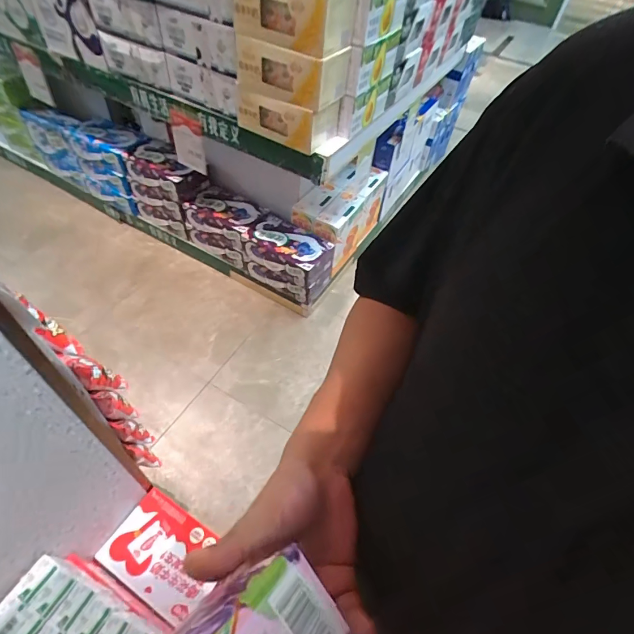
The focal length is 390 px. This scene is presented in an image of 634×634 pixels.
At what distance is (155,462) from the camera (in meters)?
0.940

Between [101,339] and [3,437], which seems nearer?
[3,437]

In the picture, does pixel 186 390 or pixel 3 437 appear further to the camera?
pixel 186 390

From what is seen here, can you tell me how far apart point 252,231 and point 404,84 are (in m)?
0.771

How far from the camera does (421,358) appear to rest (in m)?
0.387

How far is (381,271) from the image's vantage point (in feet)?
1.298

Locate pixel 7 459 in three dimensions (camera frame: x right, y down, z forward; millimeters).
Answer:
(-441, 204, 553)

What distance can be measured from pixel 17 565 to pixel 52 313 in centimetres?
108.6

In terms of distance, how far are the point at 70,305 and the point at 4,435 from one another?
3.907 feet

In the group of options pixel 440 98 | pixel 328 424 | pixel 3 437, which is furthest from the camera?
pixel 440 98

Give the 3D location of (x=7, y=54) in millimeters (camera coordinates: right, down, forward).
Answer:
(-1300, -1101, 1628)

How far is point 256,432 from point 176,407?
322 millimetres

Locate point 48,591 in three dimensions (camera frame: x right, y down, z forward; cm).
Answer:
(-46.2, 47.3, 66.8)

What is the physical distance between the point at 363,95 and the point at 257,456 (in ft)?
3.886

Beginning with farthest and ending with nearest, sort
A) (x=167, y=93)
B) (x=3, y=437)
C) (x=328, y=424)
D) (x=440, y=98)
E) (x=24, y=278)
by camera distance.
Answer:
(x=440, y=98)
(x=24, y=278)
(x=167, y=93)
(x=3, y=437)
(x=328, y=424)

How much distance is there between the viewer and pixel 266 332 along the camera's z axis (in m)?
1.642

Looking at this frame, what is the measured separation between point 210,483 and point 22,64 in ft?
6.075

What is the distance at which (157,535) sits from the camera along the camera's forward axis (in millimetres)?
917

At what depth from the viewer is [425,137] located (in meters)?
1.990

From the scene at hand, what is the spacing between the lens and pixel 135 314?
1.670m

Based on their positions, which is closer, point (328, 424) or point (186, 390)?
point (328, 424)

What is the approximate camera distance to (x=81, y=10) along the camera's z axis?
1286 mm

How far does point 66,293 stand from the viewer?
1.567m
